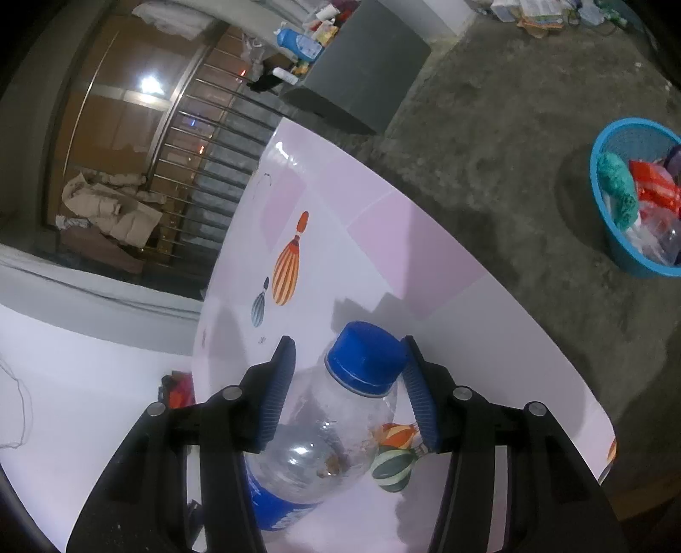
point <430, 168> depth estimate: 28.7 in
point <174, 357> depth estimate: 45.4 in
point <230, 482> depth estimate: 1.7 in
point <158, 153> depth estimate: 62.4 in
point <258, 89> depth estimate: 53.1 in
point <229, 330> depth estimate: 16.8 in
